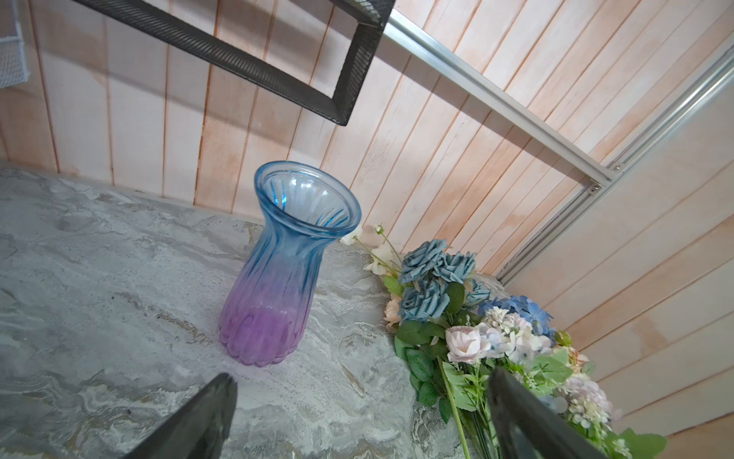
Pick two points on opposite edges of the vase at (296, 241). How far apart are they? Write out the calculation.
True span ≈ 22.5 cm
Edges: (266, 365), (315, 168)
Apparent span = √((315 − 266)² + (365 − 168)²) = 203 px
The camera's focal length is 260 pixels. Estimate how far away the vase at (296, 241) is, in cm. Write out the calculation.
Depth = focal length × true span / apparent span = 260 × 22.5 / 203 = 28.8 cm
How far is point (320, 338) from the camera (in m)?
0.39
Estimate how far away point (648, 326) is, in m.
0.58
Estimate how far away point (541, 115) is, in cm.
55.5
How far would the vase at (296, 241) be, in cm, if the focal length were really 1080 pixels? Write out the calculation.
Depth = focal length × true span / apparent span = 1080 × 22.5 / 203 = 119.7 cm
